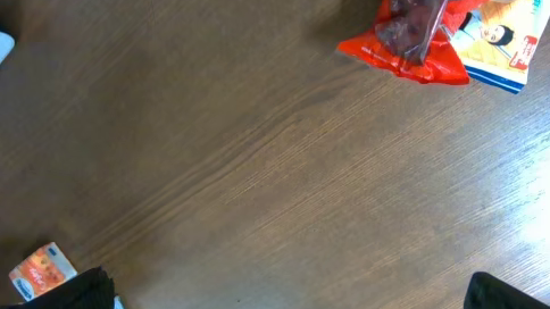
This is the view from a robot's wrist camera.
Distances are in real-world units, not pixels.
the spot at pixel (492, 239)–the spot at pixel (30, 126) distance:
55 cm
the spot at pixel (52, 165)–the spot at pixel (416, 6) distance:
45 cm
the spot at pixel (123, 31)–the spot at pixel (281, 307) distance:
36 cm
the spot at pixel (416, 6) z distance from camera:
28 cm
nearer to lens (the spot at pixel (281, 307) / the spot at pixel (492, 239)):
the spot at pixel (492, 239)
